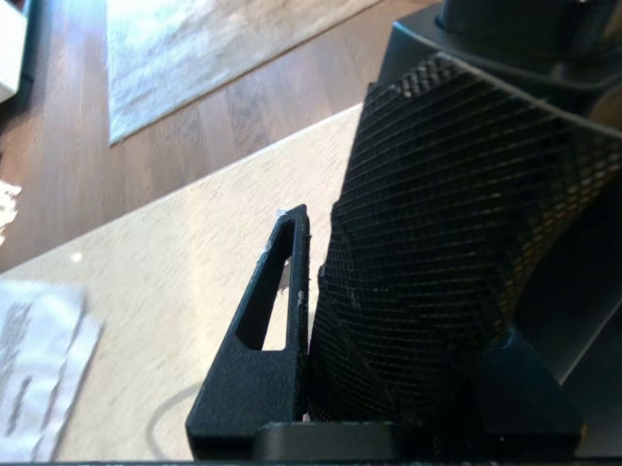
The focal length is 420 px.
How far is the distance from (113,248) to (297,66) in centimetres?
140.3

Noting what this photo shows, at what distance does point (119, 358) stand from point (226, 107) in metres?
1.513

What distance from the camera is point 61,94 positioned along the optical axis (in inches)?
89.74

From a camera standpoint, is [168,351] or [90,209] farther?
[90,209]

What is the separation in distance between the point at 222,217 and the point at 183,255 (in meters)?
0.050

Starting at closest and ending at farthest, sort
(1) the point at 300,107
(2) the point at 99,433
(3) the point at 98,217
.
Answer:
1. (2) the point at 99,433
2. (1) the point at 300,107
3. (3) the point at 98,217

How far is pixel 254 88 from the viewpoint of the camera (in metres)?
1.700

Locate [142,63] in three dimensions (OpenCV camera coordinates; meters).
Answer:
(-0.837, -0.847, 2.079)

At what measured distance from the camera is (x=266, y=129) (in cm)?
159.2

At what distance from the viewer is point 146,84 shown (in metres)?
2.002

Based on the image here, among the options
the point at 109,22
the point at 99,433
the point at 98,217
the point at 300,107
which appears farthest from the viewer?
the point at 109,22

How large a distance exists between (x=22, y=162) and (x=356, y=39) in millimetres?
1838

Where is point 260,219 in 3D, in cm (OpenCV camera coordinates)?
(-4.3, -1.2, 36.1)

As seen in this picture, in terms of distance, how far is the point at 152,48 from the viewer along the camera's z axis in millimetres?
2089

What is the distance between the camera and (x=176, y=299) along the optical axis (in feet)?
1.190

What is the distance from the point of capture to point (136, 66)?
2089 mm

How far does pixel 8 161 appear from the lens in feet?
7.414

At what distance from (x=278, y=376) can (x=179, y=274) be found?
31.2 centimetres

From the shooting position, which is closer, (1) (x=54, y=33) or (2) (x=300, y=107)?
(2) (x=300, y=107)

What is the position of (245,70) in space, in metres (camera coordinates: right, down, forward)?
(-0.274, -0.683, 1.754)

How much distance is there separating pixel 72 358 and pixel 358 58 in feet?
4.709

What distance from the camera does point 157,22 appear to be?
2161mm

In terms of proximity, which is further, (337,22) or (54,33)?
(54,33)
